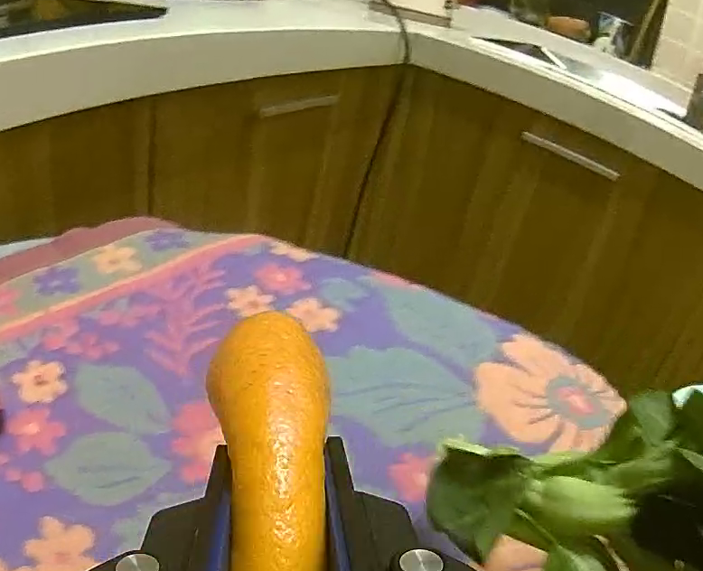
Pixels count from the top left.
From the camera, how far is the surface at (152,493) (centimeters)? A rough figure will do. 19 centimeters.
From the camera, how far is the surface at (314,315) (centimeters)? A rough figure will do. 30 centimeters.
From the camera, how far is the surface at (691,373) (centimeters)? A rough figure will do. 69 centimeters.
From the camera, how far is the surface at (33,219) (centimeters)? A rough figure will do. 38 centimeters.
From the camera, how far is the surface at (42,489) (centimeters)? A rough figure will do. 18 centimeters.
From the camera, how far is the surface at (47,321) (centimeters)? A rough figure will do. 25 centimeters.
